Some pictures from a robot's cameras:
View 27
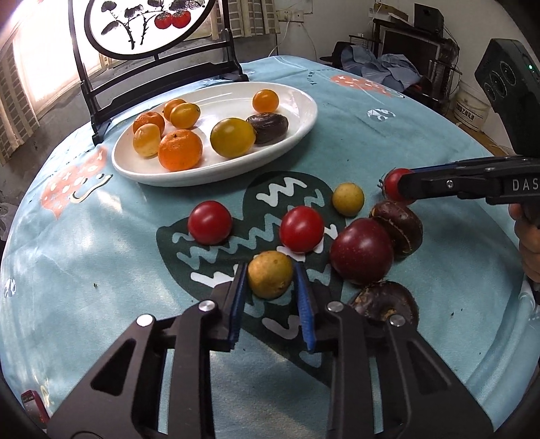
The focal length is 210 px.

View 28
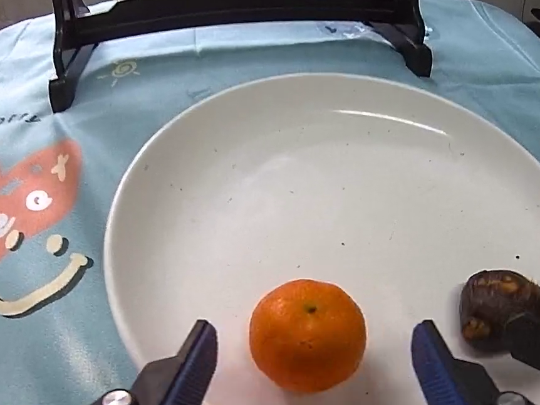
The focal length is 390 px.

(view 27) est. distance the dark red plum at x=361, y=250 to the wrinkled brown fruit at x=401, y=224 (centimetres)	3
